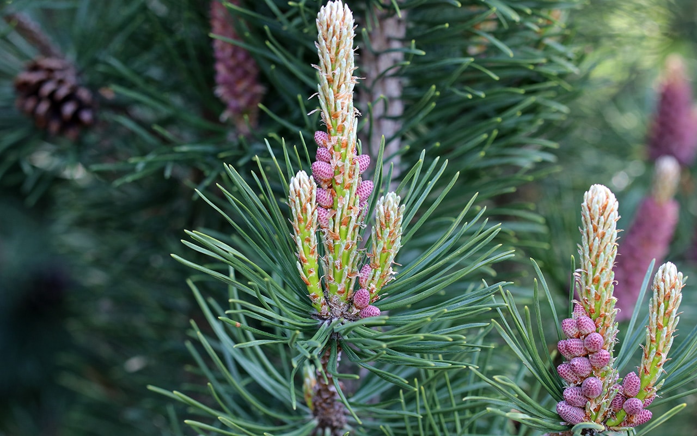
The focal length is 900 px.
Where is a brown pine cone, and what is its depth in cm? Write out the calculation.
Position in the image: (54, 97)
Opposite edges: (26, 65), (82, 126)
Apparent span = sqrt((82 - 26)^2 + (126 - 65)^2) = 83 px
True span: about 4.2 cm
Depth = focal length * true span / apparent span = 900 * 4.2 / 83 = 45.5 cm
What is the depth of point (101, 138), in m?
0.47
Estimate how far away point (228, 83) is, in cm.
41.3
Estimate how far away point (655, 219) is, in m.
0.47
